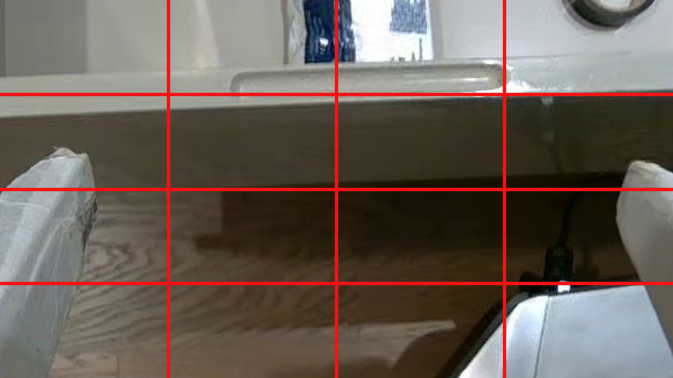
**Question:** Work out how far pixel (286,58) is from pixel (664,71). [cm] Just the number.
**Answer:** 26.8

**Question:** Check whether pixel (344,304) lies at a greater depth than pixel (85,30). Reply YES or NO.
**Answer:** YES

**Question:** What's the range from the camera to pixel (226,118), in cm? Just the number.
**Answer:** 31.8

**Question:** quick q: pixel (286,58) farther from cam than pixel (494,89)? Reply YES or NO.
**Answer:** YES

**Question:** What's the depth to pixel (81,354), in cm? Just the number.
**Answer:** 84.1

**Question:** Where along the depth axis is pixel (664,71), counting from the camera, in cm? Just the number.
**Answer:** 31.8

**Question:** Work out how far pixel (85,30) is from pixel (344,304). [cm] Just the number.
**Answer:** 48.5

